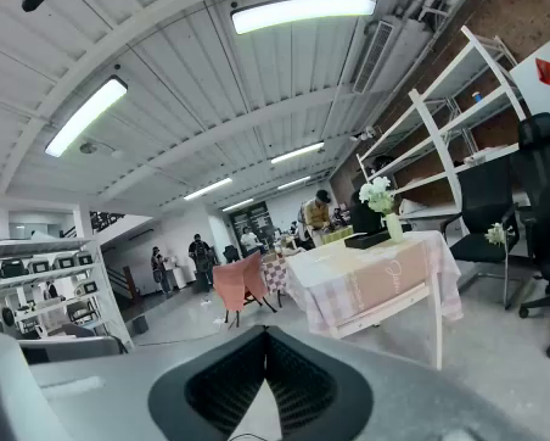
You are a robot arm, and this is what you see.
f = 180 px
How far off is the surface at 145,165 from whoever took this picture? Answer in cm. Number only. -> 269.7
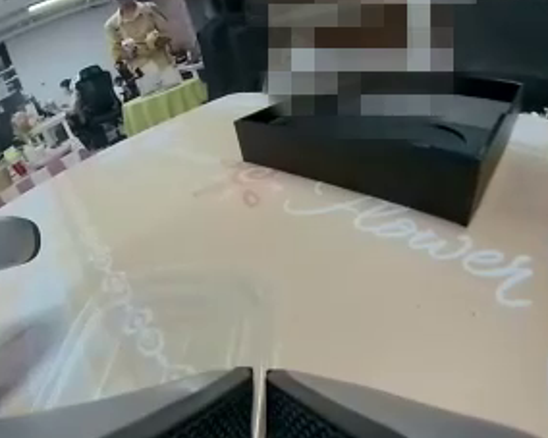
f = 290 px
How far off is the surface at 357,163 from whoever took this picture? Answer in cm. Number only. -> 19.8
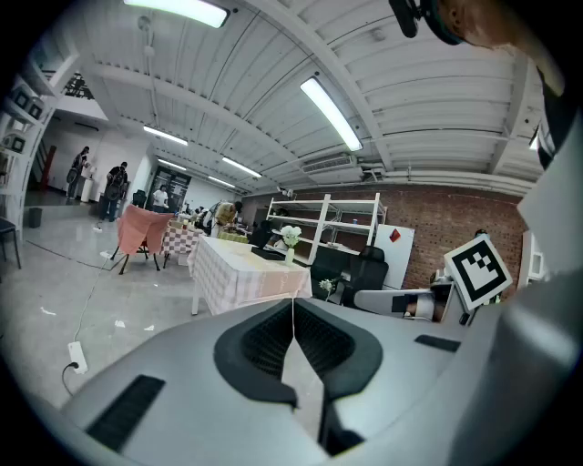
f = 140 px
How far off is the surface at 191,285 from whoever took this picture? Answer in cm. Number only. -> 154.8
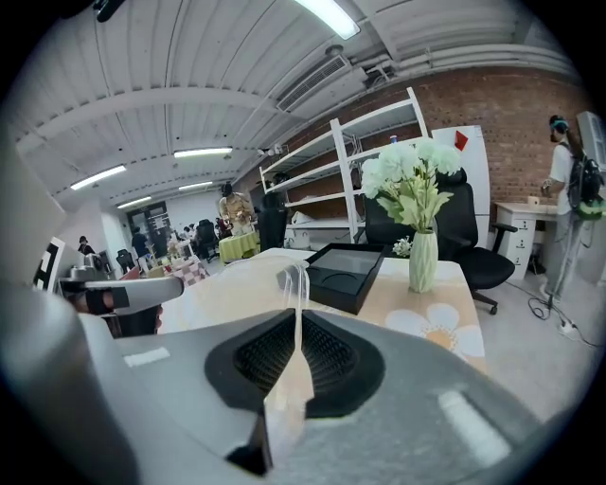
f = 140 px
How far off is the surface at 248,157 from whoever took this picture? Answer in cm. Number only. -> 404.5
